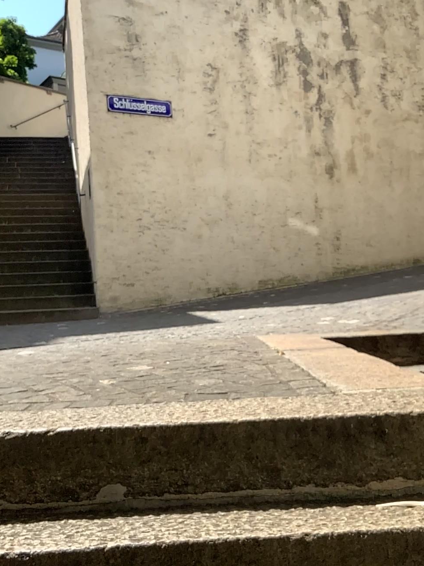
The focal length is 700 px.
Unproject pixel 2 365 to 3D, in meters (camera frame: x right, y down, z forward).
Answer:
(-0.80, 0.31, 2.67)

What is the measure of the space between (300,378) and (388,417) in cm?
56

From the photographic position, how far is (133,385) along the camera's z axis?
86.6 inches

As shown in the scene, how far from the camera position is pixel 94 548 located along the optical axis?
1.35 m

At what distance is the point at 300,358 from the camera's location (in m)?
2.45

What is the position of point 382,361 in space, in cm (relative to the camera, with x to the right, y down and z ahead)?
(55, 25, 225)

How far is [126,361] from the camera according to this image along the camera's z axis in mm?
2666

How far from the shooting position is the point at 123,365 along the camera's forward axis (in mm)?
2598

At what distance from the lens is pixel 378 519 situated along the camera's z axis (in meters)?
1.41

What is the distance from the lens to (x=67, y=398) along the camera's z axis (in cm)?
201

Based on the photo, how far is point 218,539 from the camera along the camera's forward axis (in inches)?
53.2

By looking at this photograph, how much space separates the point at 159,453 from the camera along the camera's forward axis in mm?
1594

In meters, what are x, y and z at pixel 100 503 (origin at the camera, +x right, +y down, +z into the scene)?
(-0.26, 0.51, 1.60)
